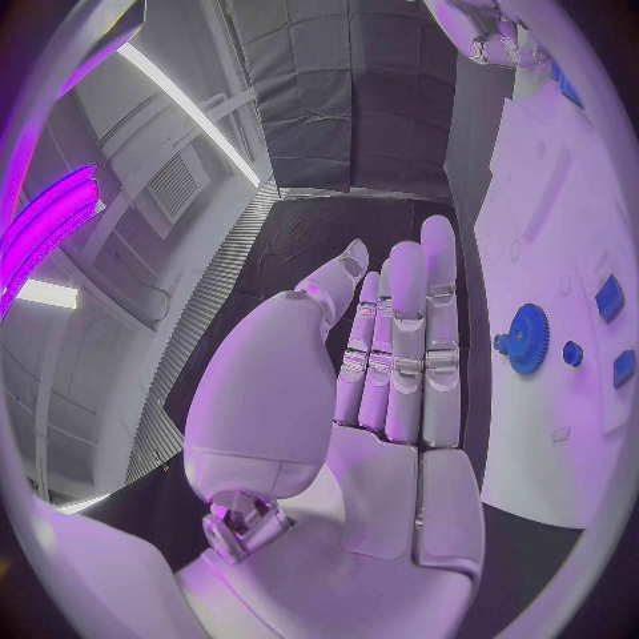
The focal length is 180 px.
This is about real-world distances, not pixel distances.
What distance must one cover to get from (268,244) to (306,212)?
32.7 cm

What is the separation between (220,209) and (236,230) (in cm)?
47.4

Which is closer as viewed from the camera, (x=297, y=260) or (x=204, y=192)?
(x=297, y=260)

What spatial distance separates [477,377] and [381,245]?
79.2 cm

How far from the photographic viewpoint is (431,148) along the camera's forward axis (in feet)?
2.48

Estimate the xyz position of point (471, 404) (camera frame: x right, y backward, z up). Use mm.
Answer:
(233, -215, -105)

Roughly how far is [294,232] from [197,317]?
0.79 metres

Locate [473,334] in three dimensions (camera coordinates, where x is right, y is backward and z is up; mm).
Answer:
(262, -251, -20)

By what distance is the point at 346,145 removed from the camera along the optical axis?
916 millimetres

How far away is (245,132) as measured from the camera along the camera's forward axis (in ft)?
6.07

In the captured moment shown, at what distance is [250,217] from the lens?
1.39 metres

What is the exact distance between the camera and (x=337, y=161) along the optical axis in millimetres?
1014

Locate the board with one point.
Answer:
(558, 199)

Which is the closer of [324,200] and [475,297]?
[475,297]

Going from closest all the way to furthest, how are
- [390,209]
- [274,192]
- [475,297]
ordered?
[475,297] → [390,209] → [274,192]

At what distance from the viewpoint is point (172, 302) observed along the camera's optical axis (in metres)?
1.16

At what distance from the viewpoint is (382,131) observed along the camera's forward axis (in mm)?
798

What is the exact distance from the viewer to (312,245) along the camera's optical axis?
1027mm

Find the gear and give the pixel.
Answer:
(529,337)
